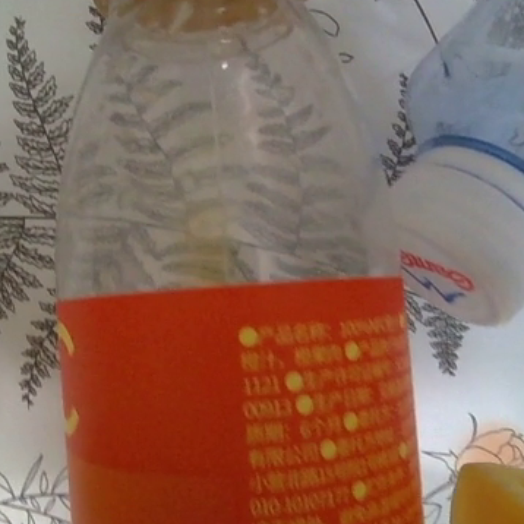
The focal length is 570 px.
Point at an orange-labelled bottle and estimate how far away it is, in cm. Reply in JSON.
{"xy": [231, 416], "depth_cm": 7.0}
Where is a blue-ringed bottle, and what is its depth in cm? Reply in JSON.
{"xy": [517, 180], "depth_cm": 9.4}
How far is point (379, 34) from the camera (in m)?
0.13
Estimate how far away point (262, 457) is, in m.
0.07
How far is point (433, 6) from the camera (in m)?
0.13
